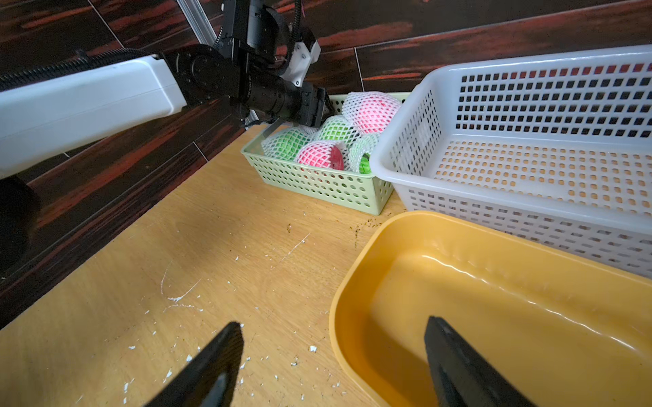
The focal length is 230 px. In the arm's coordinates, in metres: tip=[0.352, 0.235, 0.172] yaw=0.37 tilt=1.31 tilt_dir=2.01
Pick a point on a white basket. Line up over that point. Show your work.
White basket: pixel (493, 215)
Spot straight below the gripper: (369, 388)
Gap right in the picture ≈ 0.136 m
Gap up in the picture ≈ 0.118 m
Picture right, in the arm's axes = (cos(yaw), sin(yaw)) = (cos(0.37), sin(0.37)) = (0.932, 0.362)
Picture up, in the arm's axes = (-sin(yaw), cos(yaw)) = (-0.362, 0.932)
Move = gap right * picture right + gap up * picture up = 0.136 * (0.932, 0.362) + 0.118 * (-0.362, 0.932) = (0.084, 0.159) m
Target = tip + move = (0.352, 0.235) + (0.084, 0.159) = (0.436, 0.394) m
Distance to move = sqrt(0.084^2 + 0.159^2) = 0.180 m
Lined up before moving (within 0.02 m)? 0.180 >= 0.02, so no
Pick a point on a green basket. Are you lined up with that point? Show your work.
Green basket: pixel (328, 186)
Spot straight below the gripper: (369, 388)
Gap right in the picture ≈ -0.037 m
Gap up in the picture ≈ 0.240 m
Picture right, in the arm's axes = (cos(yaw), sin(yaw)) = (cos(0.37), sin(0.37)) = (0.932, 0.362)
Picture up, in the arm's axes = (-sin(yaw), cos(yaw)) = (-0.362, 0.932)
Move = gap right * picture right + gap up * picture up = -0.037 * (0.932, 0.362) + 0.240 * (-0.362, 0.932) = (-0.121, 0.210) m
Target = tip + move = (0.352, 0.235) + (-0.121, 0.210) = (0.231, 0.445) m
Distance to move = sqrt((-0.121)^2 + 0.210^2) = 0.242 m
Lined up (within 0.02 m)? 0.242 >= 0.02, so no
